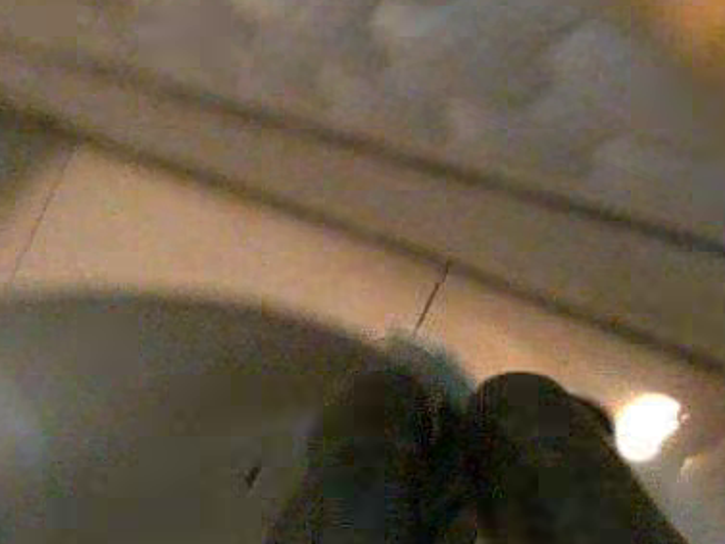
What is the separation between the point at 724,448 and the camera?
1.731 feet

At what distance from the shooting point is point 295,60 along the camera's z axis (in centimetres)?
30.8

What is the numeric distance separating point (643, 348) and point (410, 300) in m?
0.20

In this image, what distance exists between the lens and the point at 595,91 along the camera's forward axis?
0.21 m

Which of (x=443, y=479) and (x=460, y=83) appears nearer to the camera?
(x=443, y=479)

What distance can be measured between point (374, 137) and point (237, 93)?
0.295 feet

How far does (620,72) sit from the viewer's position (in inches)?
7.62

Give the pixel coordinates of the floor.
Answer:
(152,266)

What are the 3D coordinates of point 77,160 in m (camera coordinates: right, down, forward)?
(-0.342, -0.132, 0.960)

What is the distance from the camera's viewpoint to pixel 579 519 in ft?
0.21

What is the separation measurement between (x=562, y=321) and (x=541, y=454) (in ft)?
1.78

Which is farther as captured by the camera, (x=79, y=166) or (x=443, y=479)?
(x=79, y=166)

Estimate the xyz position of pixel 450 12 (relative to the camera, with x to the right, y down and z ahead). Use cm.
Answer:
(2.4, -6.8, 21.2)

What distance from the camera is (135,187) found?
0.89m

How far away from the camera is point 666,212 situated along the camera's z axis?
0.27 meters

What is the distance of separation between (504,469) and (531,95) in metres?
0.17

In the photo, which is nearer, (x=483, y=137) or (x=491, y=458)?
(x=491, y=458)

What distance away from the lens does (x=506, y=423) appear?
0.08 meters
